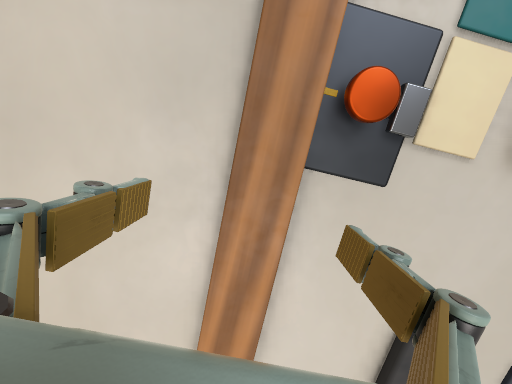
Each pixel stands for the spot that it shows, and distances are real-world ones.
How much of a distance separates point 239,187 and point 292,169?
0.071m

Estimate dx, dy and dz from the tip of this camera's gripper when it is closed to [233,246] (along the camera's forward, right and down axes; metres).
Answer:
(0.100, -0.023, 0.050)

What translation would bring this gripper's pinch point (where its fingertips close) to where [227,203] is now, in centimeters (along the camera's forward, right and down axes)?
(8.7, -3.0, -1.0)

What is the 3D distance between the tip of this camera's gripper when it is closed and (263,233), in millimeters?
101

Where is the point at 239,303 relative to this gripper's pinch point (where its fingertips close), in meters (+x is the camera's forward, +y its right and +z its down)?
(0.118, -0.016, 0.137)

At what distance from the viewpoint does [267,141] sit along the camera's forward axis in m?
0.268

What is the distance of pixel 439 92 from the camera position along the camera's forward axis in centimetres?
27.3

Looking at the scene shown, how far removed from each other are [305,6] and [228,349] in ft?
1.519

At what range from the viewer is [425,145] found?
0.942ft

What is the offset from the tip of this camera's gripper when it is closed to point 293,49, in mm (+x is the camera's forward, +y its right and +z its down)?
(47, 50, -185)

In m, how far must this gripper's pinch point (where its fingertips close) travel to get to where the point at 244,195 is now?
0.087

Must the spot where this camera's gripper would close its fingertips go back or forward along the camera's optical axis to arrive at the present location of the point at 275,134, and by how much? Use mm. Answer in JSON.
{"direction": "forward", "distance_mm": 67}

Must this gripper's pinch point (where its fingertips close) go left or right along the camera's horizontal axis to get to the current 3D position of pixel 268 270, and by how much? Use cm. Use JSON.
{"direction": "right", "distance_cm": 2.5}

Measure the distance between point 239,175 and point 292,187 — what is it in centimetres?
6.9

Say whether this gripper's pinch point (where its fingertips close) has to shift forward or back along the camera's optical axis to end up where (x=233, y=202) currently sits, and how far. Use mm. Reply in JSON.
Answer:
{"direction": "forward", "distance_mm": 87}

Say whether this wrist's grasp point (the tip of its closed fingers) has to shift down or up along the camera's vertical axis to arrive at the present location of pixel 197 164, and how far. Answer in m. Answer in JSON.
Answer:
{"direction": "up", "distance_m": 0.061}

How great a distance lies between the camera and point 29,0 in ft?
0.814

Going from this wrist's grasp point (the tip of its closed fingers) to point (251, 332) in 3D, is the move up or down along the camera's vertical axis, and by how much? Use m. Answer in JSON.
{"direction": "down", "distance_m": 0.186}

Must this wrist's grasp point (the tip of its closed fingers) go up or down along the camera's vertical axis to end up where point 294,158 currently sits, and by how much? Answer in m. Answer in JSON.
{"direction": "up", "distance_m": 0.066}

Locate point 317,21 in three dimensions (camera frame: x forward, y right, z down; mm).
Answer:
(239, 67, -187)
